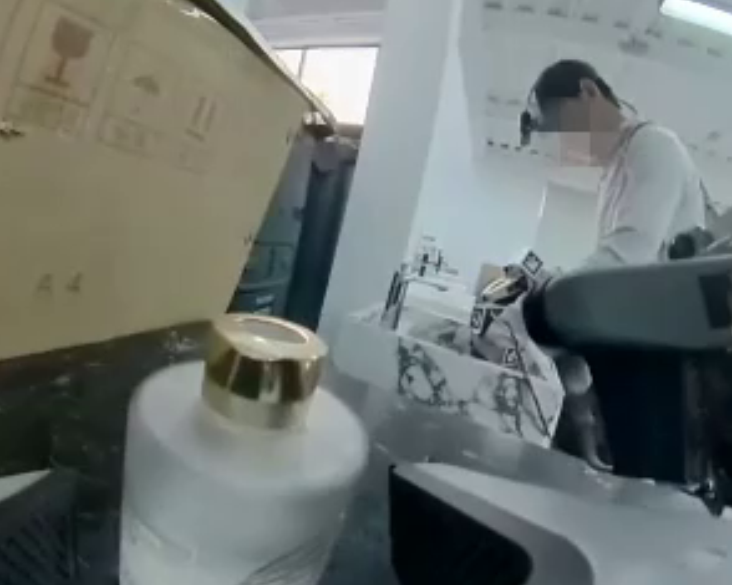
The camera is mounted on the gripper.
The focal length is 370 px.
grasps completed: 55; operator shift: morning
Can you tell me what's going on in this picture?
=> A pale bottle with a shiny gold cap stands close to the camera between gripper jaws, with a cardboard box on the left and a person working in a bright room behind it.
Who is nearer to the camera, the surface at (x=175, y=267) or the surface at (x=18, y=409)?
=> the surface at (x=18, y=409)
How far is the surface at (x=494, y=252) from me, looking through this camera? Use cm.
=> 535.7 cm
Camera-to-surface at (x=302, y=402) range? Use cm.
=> 8.9 cm
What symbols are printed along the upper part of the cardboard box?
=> It has shipping symbols, including a fragile-style wine glass, an umbrella and upward arrows.
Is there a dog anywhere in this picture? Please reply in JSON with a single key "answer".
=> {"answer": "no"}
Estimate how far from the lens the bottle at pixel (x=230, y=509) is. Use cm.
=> 7.0 cm
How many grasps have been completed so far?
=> 55 grasps
